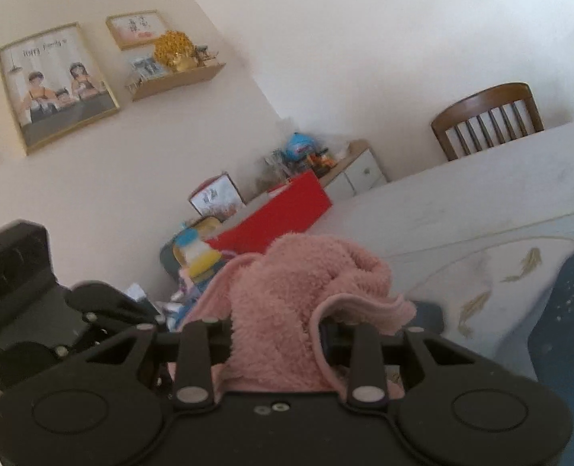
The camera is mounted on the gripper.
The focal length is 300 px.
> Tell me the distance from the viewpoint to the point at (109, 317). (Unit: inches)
Close to 7.0in.
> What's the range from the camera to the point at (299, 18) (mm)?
It's about 1106mm away.
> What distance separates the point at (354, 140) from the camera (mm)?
Its depth is about 1320mm.
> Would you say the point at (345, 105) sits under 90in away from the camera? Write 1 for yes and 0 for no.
1
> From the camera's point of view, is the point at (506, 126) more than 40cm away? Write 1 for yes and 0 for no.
1
